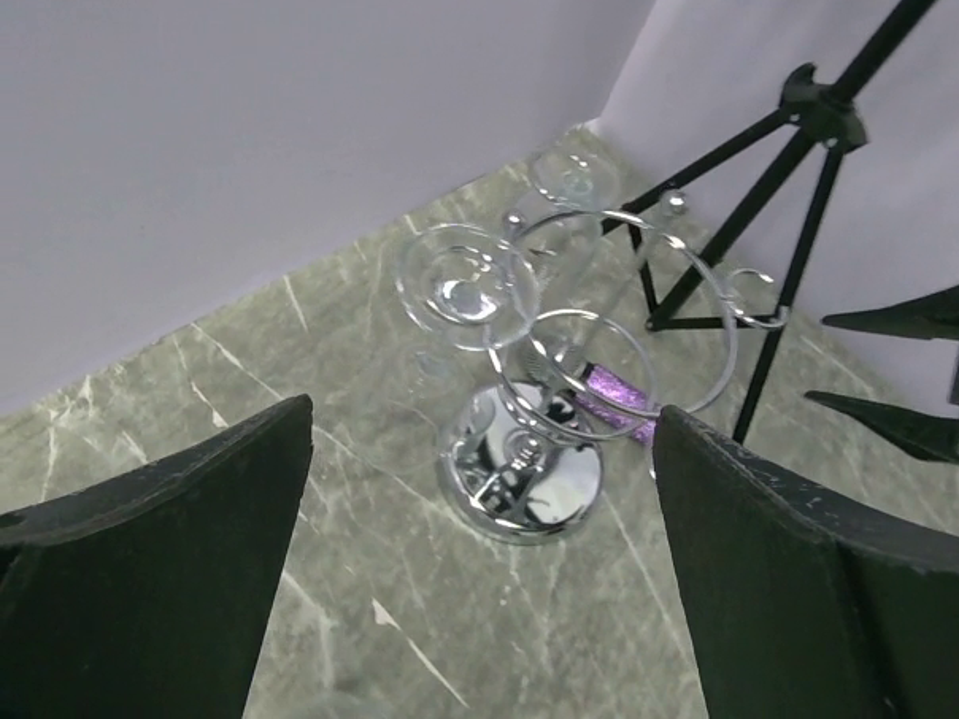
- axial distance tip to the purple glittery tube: 254 mm
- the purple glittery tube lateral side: Right
